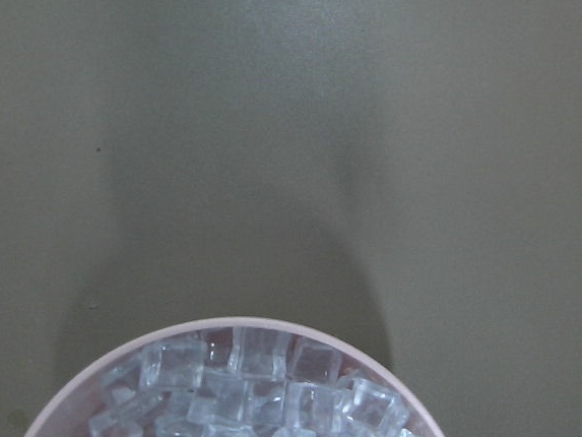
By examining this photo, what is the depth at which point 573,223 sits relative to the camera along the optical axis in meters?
0.290

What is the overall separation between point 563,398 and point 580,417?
1.6cm

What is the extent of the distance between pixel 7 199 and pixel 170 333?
16.5 centimetres

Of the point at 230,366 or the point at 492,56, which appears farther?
the point at 492,56

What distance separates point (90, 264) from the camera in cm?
29.2

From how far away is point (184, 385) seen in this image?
0.217m

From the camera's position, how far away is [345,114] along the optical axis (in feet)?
0.952

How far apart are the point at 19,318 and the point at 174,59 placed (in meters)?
0.185

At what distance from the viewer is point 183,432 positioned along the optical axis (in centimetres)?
23.0

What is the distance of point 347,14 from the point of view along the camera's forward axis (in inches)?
11.41

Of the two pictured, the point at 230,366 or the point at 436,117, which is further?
the point at 436,117

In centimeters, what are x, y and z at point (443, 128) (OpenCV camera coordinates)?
(9.5, -5.6, 29.0)

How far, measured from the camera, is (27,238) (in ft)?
0.957

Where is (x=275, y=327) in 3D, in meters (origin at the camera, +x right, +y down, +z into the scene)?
(-0.006, 0.046, 0.197)

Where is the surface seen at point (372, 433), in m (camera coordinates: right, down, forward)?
(0.038, 0.102, 0.220)

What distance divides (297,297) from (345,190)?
7.3 cm

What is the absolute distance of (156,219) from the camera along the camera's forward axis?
11.46 inches

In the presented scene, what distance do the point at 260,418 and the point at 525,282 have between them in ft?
0.600

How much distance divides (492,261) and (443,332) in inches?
2.13

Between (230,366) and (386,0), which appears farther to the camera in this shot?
(386,0)

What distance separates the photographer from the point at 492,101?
0.289 meters
